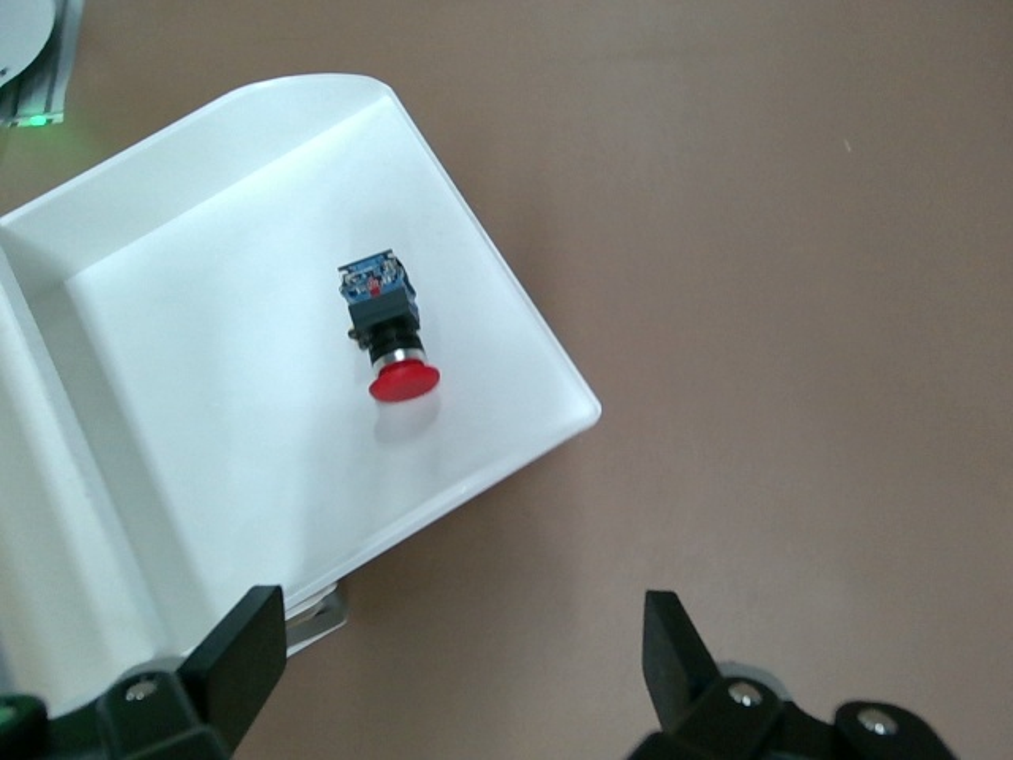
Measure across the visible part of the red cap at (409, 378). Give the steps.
Actual size ~ 3.6 cm
Endpoints: (371, 391), (436, 370)
Size in pixels = sqrt((436 - 371)**2 + (391 - 370)**2) = 68 px
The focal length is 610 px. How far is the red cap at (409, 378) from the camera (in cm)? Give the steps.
Depth = focal length * actual size / size in pixels = 610 * 3.6 / 68 = 32.3 cm
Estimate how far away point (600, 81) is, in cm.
54.2
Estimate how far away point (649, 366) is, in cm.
48.1
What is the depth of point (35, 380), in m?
0.31
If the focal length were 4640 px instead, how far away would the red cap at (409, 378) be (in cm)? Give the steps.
Depth = focal length * actual size / size in pixels = 4640 * 3.6 / 68 = 245.6 cm
